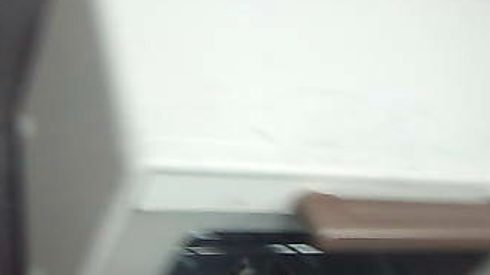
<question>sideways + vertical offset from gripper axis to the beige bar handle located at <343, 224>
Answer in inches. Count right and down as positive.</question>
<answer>(1.4, 2.9)</answer>
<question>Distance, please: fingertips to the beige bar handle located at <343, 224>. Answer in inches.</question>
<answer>6.5</answer>
